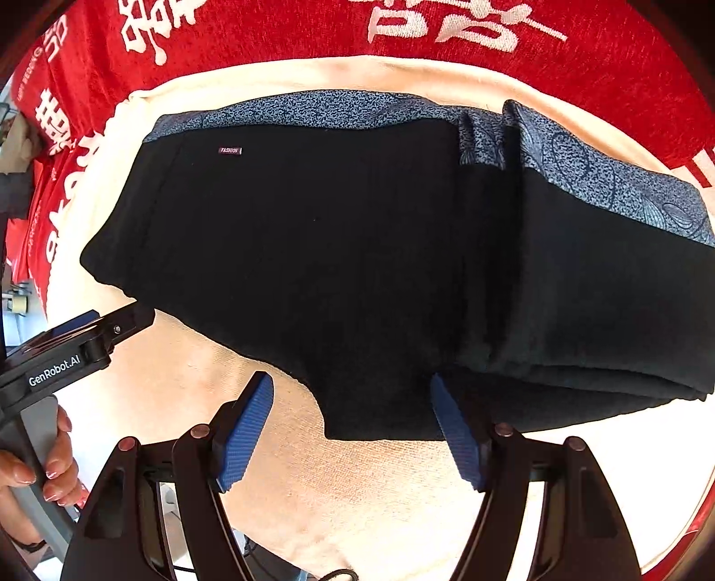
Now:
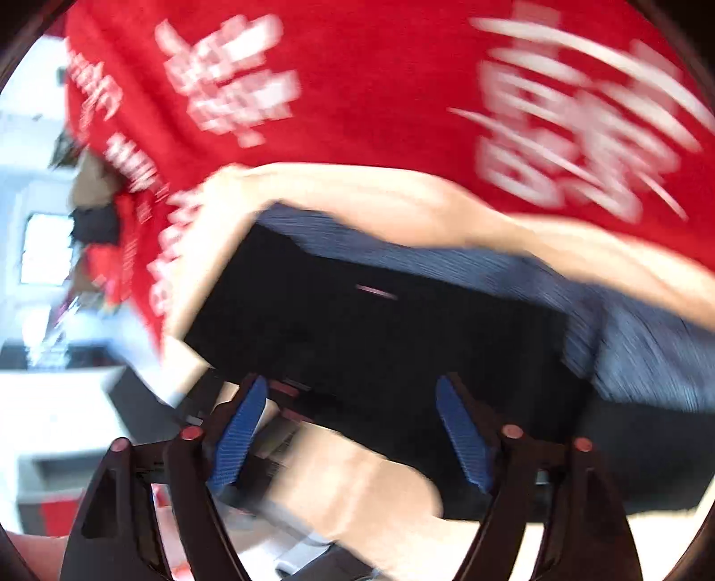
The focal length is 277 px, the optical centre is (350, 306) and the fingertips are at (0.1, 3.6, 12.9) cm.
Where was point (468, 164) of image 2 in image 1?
[347, 31]
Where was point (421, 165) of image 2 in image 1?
[306, 48]
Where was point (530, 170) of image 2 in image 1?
[406, 14]
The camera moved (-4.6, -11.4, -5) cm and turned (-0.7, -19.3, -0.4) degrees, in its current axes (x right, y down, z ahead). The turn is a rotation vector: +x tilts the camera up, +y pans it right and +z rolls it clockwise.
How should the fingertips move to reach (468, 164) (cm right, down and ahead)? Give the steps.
Match in image 1: (347, 31)
Lens distortion: too large to triangulate
Estimated depth ≈ 18.7 cm
Right of the camera ≈ 9.5 cm
Down from the camera ≈ -11.5 cm
Offset = (right, down, depth) - fingertips = (9.5, -11.5, 18.7) - (0.1, 3.6, 12.9) = (9.4, -15.1, 5.8) cm
If I closed now, would that point be between the fingertips? no
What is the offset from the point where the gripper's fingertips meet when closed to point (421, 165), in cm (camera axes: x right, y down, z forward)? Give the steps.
Match in image 1: (306, 48)
Lens distortion: too large to triangulate
Estimated depth ≈ 22.0 cm
Right of the camera ≈ 6.4 cm
Down from the camera ≈ -12.8 cm
Offset = (right, down, depth) - fingertips = (6.4, -12.8, 22.0) - (0.1, 3.6, 12.9) = (6.3, -16.4, 9.1) cm
If I closed now, would that point be between the fingertips? no
